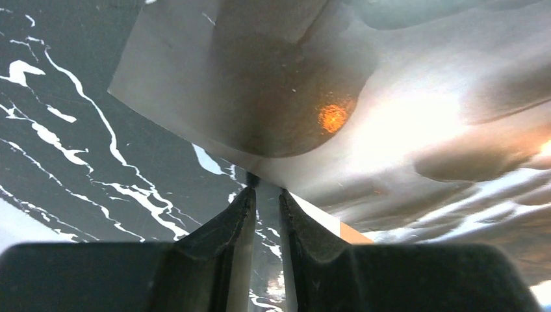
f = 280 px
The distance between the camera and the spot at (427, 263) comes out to 0.032 m.
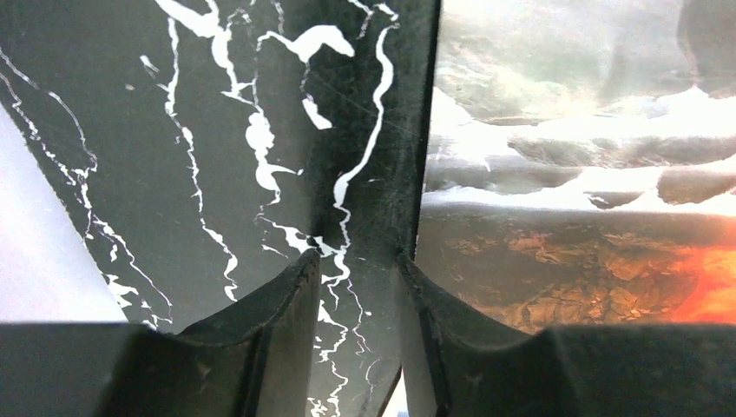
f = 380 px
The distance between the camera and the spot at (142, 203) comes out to 0.137 m.
